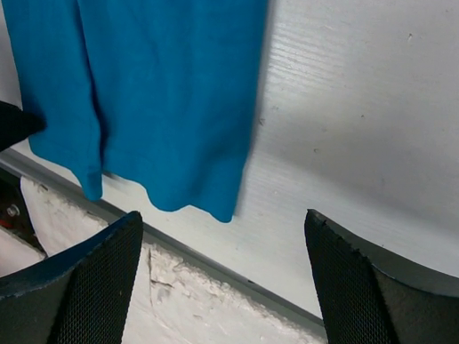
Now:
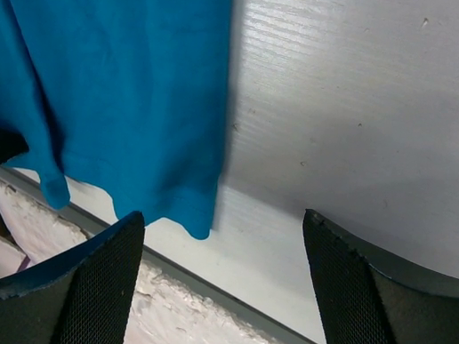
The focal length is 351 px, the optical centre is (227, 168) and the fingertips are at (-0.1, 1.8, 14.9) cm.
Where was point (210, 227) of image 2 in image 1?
[232, 212]
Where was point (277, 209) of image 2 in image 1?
[293, 192]
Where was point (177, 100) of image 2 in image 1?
[215, 97]
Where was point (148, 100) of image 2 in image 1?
[190, 99]
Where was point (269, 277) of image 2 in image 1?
[283, 258]
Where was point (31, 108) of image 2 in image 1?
[85, 109]
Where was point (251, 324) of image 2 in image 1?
[264, 305]
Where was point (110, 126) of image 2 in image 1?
[152, 124]
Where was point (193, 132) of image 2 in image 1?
[226, 125]
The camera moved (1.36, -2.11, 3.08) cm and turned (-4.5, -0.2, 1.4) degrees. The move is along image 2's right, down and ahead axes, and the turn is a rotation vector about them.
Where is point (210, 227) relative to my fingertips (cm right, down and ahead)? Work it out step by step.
Same point in image 1: (232, 212)
Lens distortion: small
Without the rotation = (232, 212) rotated by (4.5, 0.2, -1.4) degrees = (234, 184)
Parallax in y = 184 - 227 = -43 px
Pixels from centre = 184 - 168 = 16 px
Depth = (focal length * move down - pixels from centre * move ahead) / parallax = (351 * (-2.11) - 16 * 3.08) / (-43) = (-740.61 - 49.28) / (-43) = -789.89 / (-43) = 18.4 cm
Right of the camera = (x - centre x) * depth / focal length = (210 - 227) * 18.4 / 351 = -0.9 cm
Down from the camera = (y - centre y) * depth / focal length = (227 - 168) * 18.4 / 351 = 3.1 cm
Offset = (right, down, depth) - fingertips = (-0.9, 3.1, 18.4) - (-0.1, 1.8, 14.9) = (-0.8, 1.3, 3.5) cm
If I closed now, would that point be between the fingertips? no
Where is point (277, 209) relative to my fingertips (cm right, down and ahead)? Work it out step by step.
Same point in image 1: (293, 192)
Lens distortion: small
Without the rotation = (293, 192) rotated by (4.5, 0.2, -1.4) degrees = (294, 163)
Parallax in y = 163 - 209 = -46 px
Pixels from centre = 163 - 168 = -5 px
Depth = (focal length * move down - pixels from centre * move ahead) / parallax = (351 * (-2.11) - (-5) * 3.08) / (-46) = (-740.61 - (-15.4)) / (-46) = -725.21 / (-46) = 15.8 cm
Right of the camera = (x - centre x) * depth / focal length = (277 - 227) * 15.8 / 351 = 2.3 cm
Down from the camera = (y - centre y) * depth / focal length = (209 - 168) * 15.8 / 351 = 1.8 cm
Offset = (right, down, depth) - fingertips = (2.3, 1.8, 15.8) - (-0.1, 1.8, 14.9) = (2.4, 0.0, 0.9) cm
If I closed now, would that point be between the fingertips? maybe
